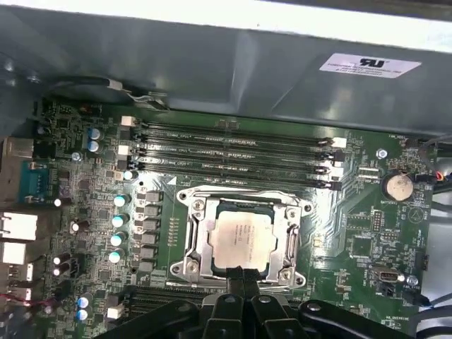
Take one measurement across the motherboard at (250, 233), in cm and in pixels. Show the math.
Actual size ≈ 28.4 cm
Endpoints: (61, 219), (425, 246)
Size in pixels = sqrt((425 - 61)^2 + (246 - 219)^2) = 365 px
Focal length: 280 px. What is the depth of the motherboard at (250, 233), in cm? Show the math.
Distance = focal length * actual size / size in pixels = 280 * 28.4 / 365 = 21.8 cm
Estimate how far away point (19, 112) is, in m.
0.157
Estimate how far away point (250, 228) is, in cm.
20.6
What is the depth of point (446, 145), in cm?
22.9
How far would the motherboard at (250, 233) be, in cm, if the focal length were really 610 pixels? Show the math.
Distance = focal length * actual size / size in pixels = 610 * 28.4 / 365 = 47.5 cm
